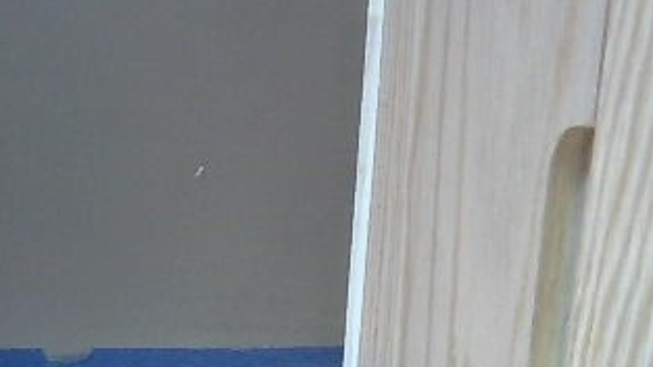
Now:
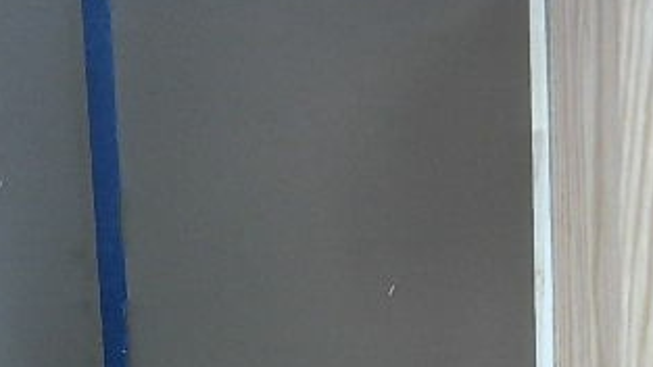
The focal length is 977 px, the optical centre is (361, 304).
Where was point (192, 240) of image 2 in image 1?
out of view
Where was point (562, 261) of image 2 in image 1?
[381, 157]
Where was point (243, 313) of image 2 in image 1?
[26, 178]
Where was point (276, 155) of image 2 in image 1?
[78, 4]
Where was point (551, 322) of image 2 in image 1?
[366, 222]
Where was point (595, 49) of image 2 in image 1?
out of view
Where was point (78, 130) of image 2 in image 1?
out of view
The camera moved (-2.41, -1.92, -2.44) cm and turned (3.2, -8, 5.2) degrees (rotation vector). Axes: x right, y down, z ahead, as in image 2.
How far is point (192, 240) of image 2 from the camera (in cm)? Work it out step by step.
Match in image 1: out of view, so can't triangulate
Depth ~ 36.5 cm
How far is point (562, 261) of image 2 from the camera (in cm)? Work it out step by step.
Match in image 1: (381, 157)
Lens distortion: small
Corrected for the turn = (381, 157) rotated by (-3.2, 8, -5.2) degrees = (507, 204)
Disparity in y = 204 - 261 = -57 px
Pixels from centre = 204 - 304 = -100 px
Depth = (focal length * move down - pixels from centre * move ahead) / disparity = (977 * (-1.92) - (-100) * (-2.44)) / (-57) = (-1875.84 - 244) / (-57) = -2119.84 / (-57) = 37.2 cm
